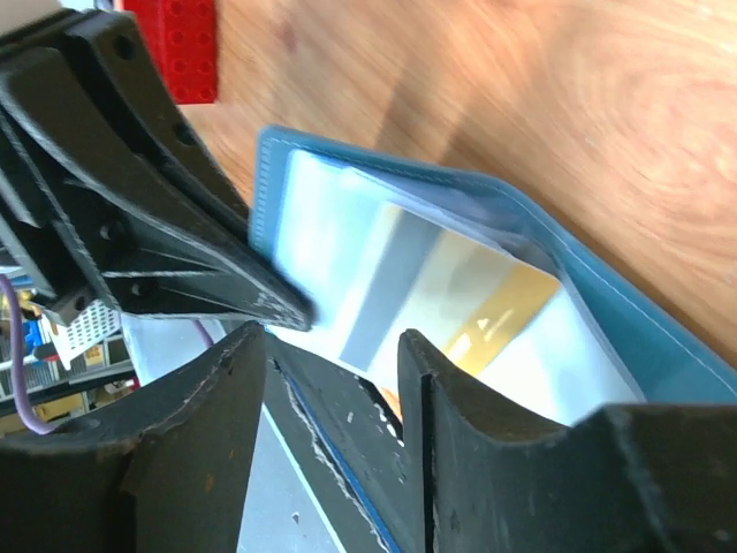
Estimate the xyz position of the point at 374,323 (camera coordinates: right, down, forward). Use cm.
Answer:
(0.2, 1.5, 16.5)

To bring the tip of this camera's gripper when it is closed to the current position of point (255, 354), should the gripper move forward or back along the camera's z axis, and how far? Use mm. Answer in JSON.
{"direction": "back", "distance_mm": 23}

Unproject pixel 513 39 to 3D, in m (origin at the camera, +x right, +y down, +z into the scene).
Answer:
(0.042, -0.070, 0.146)

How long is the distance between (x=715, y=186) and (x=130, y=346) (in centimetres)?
86.5

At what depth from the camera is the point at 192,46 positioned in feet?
0.98

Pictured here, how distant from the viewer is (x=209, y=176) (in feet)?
0.57

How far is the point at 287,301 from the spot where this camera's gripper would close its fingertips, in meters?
0.02

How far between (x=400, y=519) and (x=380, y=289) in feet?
0.52

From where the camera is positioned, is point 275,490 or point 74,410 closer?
point 275,490

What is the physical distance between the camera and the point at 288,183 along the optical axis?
0.15 metres

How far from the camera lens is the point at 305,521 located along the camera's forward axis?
349mm

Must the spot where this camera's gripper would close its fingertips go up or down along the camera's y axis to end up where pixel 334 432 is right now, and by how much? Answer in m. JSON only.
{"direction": "down", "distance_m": 0.075}

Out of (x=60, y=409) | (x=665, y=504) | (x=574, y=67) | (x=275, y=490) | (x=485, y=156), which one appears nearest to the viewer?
(x=665, y=504)

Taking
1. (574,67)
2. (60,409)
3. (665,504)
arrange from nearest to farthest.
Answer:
1. (665,504)
2. (574,67)
3. (60,409)

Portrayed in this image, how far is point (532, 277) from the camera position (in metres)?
0.14

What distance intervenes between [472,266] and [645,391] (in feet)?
0.18

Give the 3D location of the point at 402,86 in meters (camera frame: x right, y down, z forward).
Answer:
(0.013, -0.071, 0.186)

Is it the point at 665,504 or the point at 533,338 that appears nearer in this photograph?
the point at 665,504

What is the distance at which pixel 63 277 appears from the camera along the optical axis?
172mm

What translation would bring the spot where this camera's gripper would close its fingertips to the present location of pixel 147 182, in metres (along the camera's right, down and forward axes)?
(-0.059, -0.047, 0.006)

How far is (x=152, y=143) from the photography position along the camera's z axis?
0.16 m

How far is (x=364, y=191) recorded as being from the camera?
0.14 metres

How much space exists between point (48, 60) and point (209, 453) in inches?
4.87

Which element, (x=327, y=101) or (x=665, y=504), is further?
(x=327, y=101)

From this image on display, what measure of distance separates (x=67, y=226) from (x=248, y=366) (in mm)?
88

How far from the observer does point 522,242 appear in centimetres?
14.0

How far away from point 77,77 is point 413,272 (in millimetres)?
123
